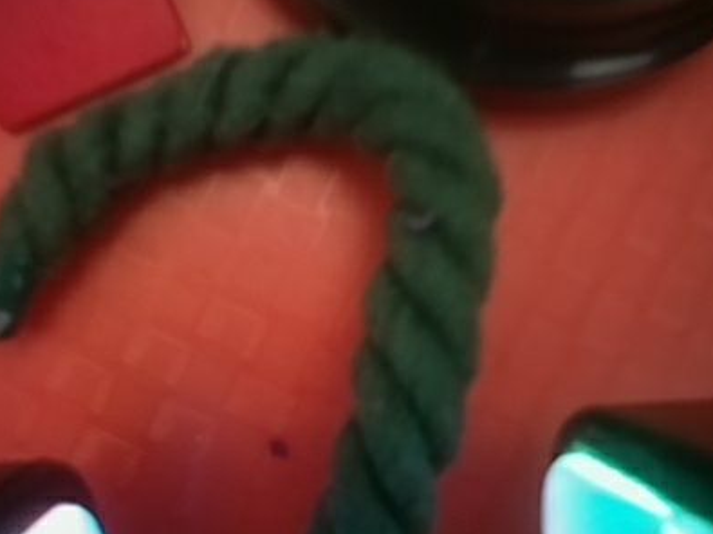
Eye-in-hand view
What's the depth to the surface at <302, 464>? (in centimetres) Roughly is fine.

Depth: 8 cm.

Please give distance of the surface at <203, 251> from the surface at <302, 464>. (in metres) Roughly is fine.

About 0.03 m, straight-line.

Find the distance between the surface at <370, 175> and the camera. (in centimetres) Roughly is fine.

Approximately 8 cm.

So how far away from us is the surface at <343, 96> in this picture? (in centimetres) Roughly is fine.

7 cm or so.

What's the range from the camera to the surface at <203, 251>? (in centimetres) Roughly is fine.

Roughly 8 cm.

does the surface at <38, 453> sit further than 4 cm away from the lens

yes

